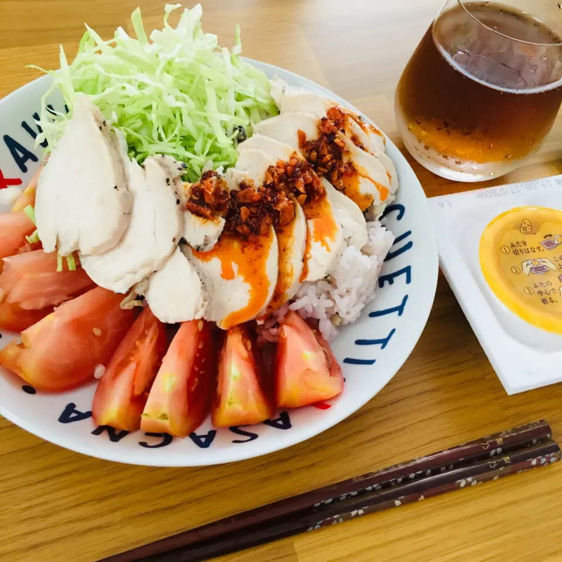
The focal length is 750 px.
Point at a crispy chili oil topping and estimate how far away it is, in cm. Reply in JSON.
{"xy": [257, 199], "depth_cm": 37.7}
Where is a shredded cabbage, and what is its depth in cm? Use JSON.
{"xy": [164, 92], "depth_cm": 40.2}
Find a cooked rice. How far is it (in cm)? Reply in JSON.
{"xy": [338, 289], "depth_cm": 40.4}
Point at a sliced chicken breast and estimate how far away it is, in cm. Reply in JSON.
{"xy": [287, 231], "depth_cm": 38.3}
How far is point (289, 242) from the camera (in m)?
0.383
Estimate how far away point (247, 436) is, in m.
0.351
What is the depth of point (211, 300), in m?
0.370
